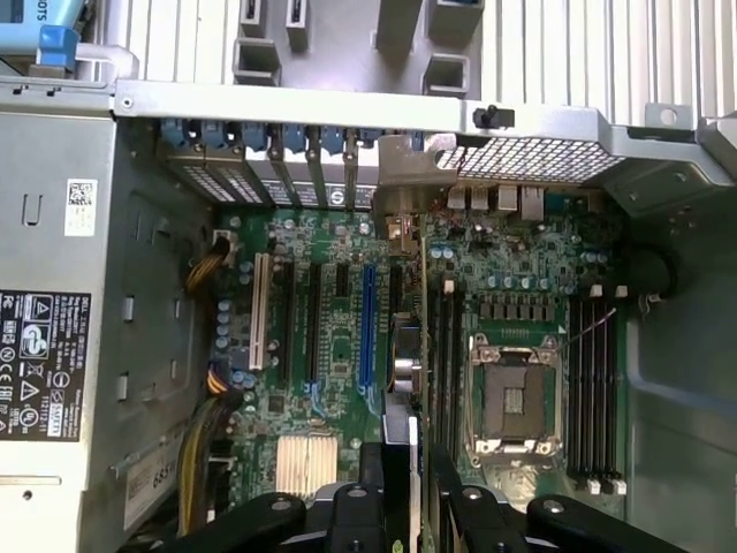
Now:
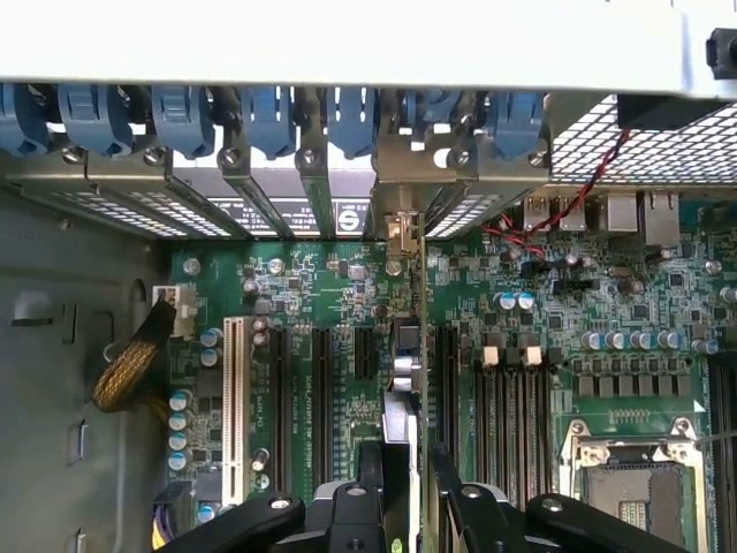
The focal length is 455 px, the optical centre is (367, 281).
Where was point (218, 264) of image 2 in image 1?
[252, 221]
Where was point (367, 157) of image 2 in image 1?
[341, 155]
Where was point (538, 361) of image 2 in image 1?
[451, 289]
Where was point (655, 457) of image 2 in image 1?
[530, 360]
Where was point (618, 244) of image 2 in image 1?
[513, 221]
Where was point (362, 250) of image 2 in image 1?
[344, 217]
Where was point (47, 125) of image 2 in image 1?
[189, 133]
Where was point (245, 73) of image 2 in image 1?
[289, 120]
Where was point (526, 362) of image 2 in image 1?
[444, 290]
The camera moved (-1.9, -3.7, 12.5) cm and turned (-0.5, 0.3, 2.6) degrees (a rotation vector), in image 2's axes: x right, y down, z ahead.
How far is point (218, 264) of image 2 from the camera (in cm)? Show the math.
Match in image 1: (252, 221)
Lens distortion: small
Corrected for the turn = (252, 221) rotated by (0.5, -0.3, -2.6) degrees = (247, 222)
Disparity in y = 222 − 264 = -42 px
Pixels from centre = 222 − 281 = -59 px
Depth = (focal length × move down − pixels from centre × move ahead) / disparity = (455 × (-3.7) − (-59) × 12.5) / (-42) = (-1683.5 − (-737.5)) / (-42) = -946 / (-42) = 22.5 cm
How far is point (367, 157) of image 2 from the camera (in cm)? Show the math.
Match in image 1: (341, 155)
Lens distortion: small
Corrected for the turn = (341, 155) rotated by (0.5, -0.3, -2.6) degrees = (333, 152)
Disparity in x = 333 − 367 = -34 px
Pixels from centre = 333 − 367 = -34 px
Depth = (focal length × move right − pixels from centre × move ahead) / disparity = (455 × (-1.9) − (-34) × 12.5) / (-34) = (-864.5 − (-425)) / (-34) = -439.5 / (-34) = 12.9 cm
